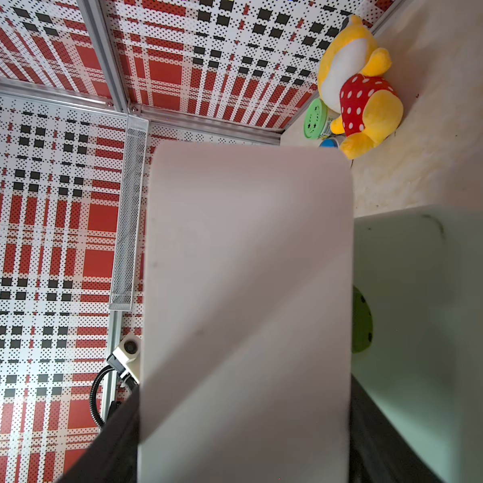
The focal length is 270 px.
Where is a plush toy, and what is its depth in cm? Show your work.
Location: (354, 91)
Endpoints: (339, 32), (378, 144)
Span in pixels = sqrt((378 - 339)**2 + (144 - 32)**2) = 119 px
Actual span ~ 16.4 cm
Distance from the camera = focal length * actual span / span in pixels = 270 * 16.4 / 119 = 37.2 cm
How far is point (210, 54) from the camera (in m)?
0.566
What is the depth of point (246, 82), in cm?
65.1
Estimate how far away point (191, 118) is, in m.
0.794
